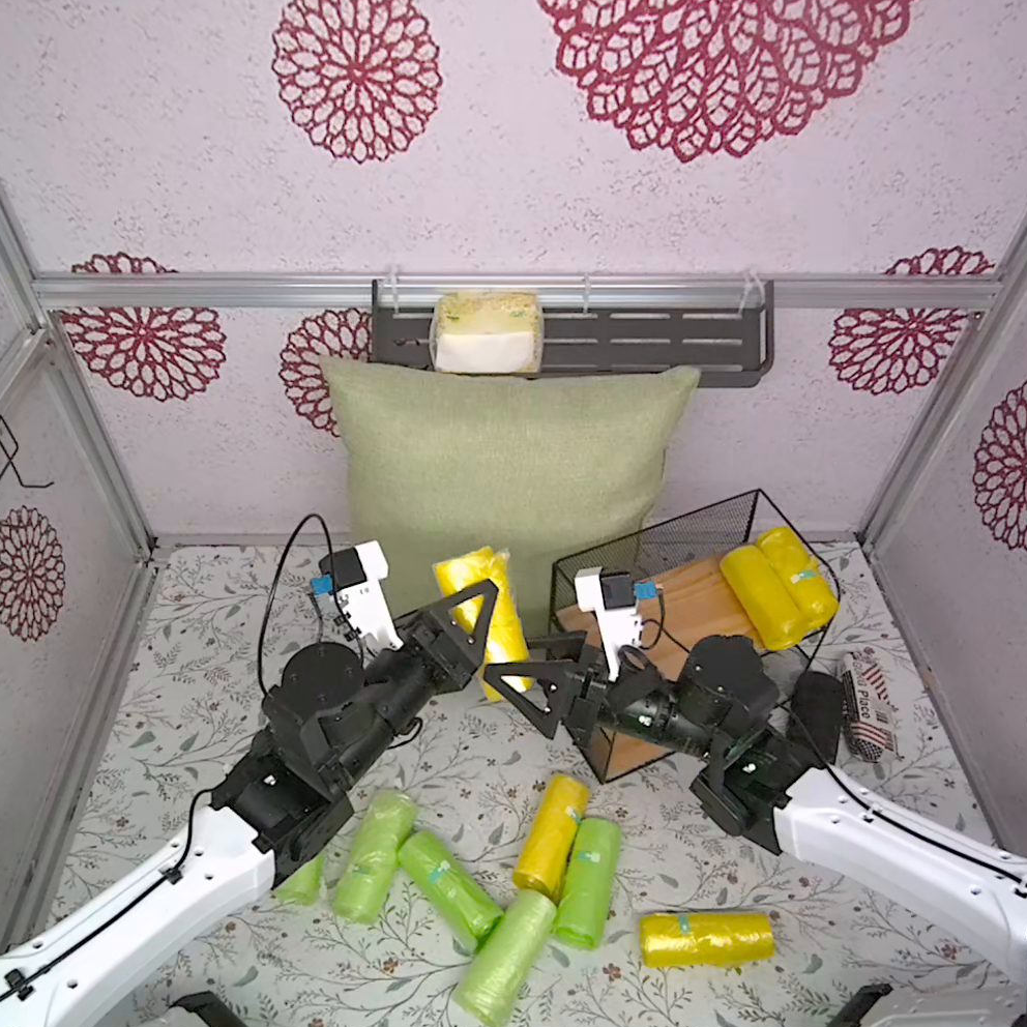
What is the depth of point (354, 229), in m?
0.905
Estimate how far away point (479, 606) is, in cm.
66.3
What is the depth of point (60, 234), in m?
0.904
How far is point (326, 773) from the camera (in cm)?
55.0
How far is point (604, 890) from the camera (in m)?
0.851
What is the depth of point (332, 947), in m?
0.843
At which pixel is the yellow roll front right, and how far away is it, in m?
(679, 939), 0.808 m
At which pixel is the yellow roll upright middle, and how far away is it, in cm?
(558, 805), 90.9 cm
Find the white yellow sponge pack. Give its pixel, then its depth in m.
(474, 332), 0.921 m
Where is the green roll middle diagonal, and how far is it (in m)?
(440, 877), 0.842 m
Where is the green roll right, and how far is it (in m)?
(591, 862), 0.864 m
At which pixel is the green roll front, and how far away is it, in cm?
(498, 975), 79.6 cm
